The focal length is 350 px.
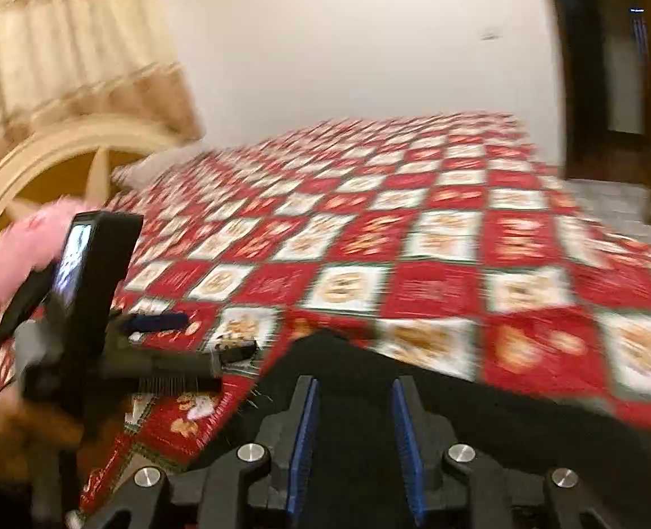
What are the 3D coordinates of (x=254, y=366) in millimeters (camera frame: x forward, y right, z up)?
(303, -65, -91)

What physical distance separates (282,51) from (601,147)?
285.5cm

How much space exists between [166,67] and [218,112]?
0.683m

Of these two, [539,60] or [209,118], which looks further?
[209,118]

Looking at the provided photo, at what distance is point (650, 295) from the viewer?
222mm

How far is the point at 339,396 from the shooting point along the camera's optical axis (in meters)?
0.232

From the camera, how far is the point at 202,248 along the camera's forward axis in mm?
582

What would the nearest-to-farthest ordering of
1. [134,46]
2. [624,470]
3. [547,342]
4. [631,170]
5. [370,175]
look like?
1. [624,470]
2. [547,342]
3. [370,175]
4. [134,46]
5. [631,170]

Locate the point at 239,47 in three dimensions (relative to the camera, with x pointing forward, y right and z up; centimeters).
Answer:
(236.3, -72.1, 176.3)

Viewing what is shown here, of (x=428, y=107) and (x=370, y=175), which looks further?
(x=428, y=107)

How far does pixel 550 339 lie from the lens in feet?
0.746

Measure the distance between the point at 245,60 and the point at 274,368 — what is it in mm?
2819

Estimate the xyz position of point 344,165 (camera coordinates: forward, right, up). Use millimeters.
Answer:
(820, 44, 241)

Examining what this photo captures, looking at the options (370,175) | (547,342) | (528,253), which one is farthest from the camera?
(370,175)

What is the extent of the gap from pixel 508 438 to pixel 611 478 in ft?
0.242

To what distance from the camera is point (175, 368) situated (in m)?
0.173

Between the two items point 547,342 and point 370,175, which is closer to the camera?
point 547,342

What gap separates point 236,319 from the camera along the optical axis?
1.222ft

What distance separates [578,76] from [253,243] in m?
3.243

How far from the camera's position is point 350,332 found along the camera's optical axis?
30.4 centimetres

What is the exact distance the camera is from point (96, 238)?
0.147m

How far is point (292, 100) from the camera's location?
8.193 feet

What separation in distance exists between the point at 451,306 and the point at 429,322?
0.040m
